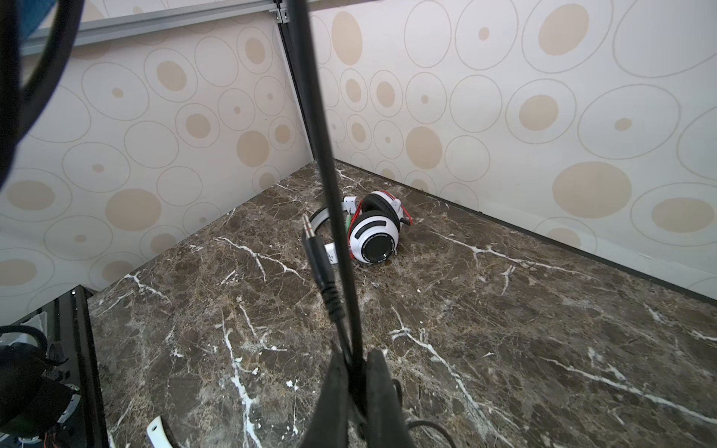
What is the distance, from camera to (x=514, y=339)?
1.227ft

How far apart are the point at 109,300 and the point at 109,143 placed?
321 millimetres

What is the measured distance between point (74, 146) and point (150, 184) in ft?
0.465

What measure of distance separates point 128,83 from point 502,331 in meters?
0.852

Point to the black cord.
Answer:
(322, 155)

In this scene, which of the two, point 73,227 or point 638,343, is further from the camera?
point 73,227

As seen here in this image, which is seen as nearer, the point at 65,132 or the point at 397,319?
the point at 397,319

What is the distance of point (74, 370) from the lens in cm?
43.0

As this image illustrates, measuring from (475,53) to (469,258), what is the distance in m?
0.353

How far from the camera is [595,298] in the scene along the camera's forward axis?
1.309ft

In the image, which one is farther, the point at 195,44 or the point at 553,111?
the point at 195,44

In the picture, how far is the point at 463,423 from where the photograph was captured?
0.313 m

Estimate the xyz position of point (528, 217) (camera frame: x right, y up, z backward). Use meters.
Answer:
(0.364, 0.007, -0.538)

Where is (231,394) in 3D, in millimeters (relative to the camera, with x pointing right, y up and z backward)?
(-189, -243, -375)

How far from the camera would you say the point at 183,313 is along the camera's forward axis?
1.626 feet

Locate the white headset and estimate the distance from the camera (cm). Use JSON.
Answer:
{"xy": [375, 232], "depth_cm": 45.4}

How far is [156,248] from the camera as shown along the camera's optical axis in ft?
2.250

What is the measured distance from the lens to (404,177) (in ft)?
2.387

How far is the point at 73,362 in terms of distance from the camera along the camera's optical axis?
1.445ft
